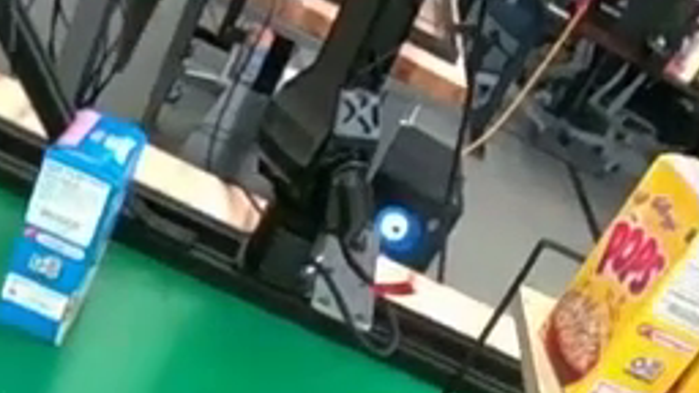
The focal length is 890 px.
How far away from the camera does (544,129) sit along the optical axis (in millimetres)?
4719

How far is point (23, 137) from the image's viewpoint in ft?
2.291

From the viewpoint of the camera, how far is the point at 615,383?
1.445 ft

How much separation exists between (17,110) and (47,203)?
0.305 metres

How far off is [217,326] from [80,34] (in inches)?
49.73

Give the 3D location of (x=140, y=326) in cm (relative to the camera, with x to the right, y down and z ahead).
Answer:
(-13.9, 8.7, 59.3)

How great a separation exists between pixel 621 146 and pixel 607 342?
4432 millimetres

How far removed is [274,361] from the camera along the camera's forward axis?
627 millimetres

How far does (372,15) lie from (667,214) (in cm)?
25.3

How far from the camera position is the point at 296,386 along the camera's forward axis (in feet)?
2.002

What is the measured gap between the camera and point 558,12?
439.6cm

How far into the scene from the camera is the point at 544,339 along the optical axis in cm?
50.0

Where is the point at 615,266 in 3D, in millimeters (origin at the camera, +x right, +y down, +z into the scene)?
(141, 37, 465)

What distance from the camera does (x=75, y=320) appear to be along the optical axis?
1.833 feet

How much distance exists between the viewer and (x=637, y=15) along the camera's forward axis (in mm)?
4349

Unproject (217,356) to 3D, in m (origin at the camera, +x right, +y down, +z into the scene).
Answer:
(-0.090, 0.109, 0.602)
